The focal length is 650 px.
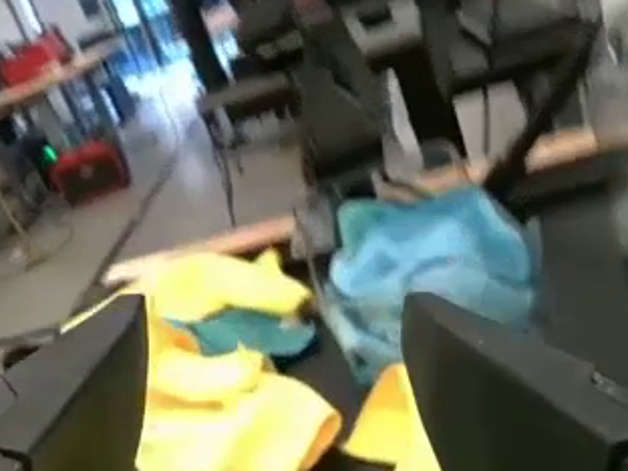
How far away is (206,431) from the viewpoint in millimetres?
480

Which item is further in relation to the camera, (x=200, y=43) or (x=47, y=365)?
(x=200, y=43)

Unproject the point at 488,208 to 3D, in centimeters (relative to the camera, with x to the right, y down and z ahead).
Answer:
(12.3, -2.0, 49.1)

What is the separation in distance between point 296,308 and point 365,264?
0.122 meters

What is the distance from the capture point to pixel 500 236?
1.574 ft

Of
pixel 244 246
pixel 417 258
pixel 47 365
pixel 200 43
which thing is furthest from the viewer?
pixel 200 43

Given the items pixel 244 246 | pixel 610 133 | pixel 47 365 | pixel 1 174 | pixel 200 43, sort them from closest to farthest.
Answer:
1. pixel 47 365
2. pixel 610 133
3. pixel 244 246
4. pixel 200 43
5. pixel 1 174

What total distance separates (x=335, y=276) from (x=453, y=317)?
417mm

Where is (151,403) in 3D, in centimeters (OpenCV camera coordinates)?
(-13.2, 13.6, 51.9)

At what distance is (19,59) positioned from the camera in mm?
3896

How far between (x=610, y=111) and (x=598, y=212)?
0.112 meters

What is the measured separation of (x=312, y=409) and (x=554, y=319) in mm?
198

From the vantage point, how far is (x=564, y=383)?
0.249 feet

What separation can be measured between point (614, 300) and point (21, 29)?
4710mm

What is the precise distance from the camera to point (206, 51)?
3.247 feet

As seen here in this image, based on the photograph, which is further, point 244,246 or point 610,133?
point 244,246

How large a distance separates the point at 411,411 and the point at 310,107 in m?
0.330

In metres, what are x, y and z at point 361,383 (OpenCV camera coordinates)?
(0.035, 0.116, 0.527)

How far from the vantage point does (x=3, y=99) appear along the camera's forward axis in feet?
12.684

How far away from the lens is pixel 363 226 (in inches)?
20.50

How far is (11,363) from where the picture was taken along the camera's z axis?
0.707 meters

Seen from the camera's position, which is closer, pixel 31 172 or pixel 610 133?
pixel 610 133

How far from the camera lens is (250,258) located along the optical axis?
2.453 feet
